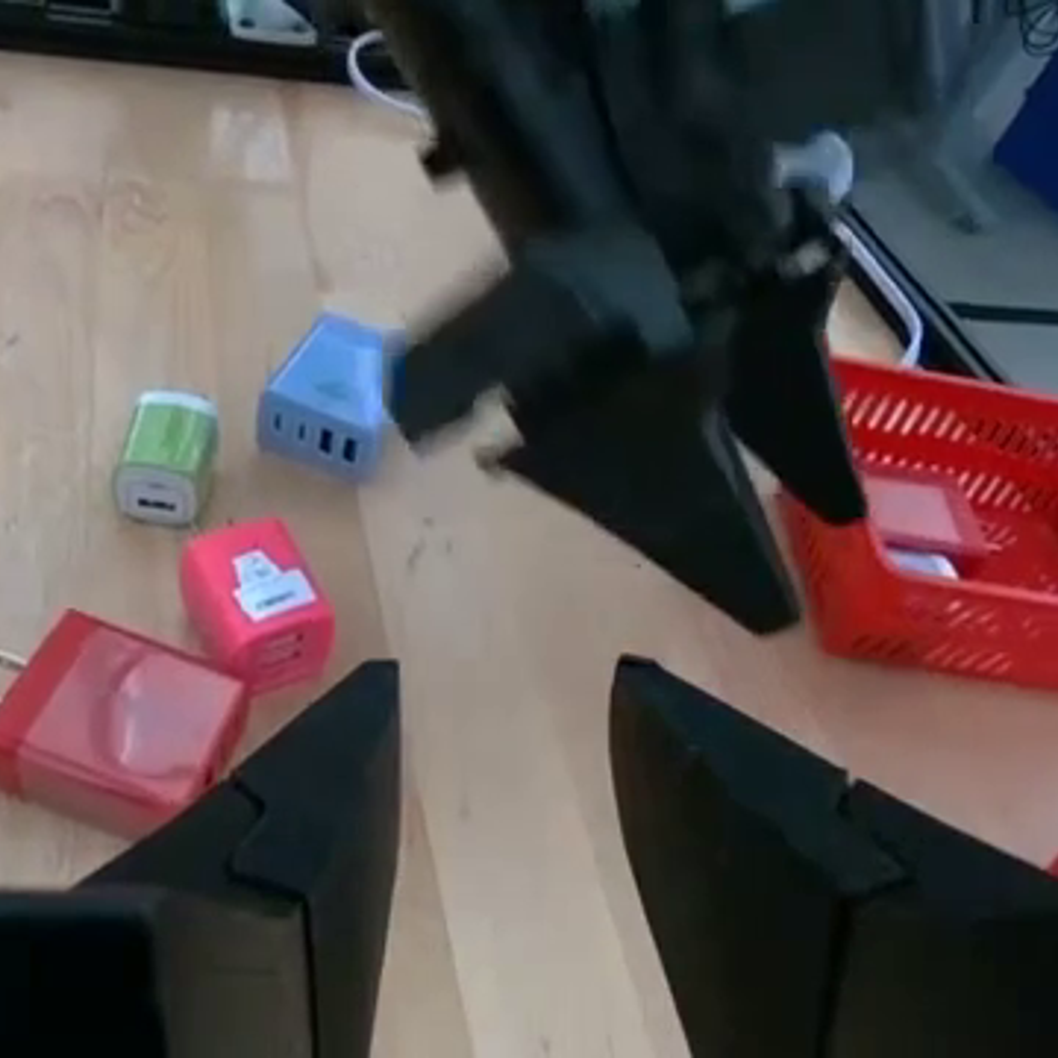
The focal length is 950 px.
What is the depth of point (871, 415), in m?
0.384
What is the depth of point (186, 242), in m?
0.417
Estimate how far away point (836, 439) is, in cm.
27.1
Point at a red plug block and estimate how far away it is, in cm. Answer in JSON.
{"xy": [107, 739], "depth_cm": 23.1}
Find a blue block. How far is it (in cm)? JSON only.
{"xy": [324, 395], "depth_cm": 33.0}
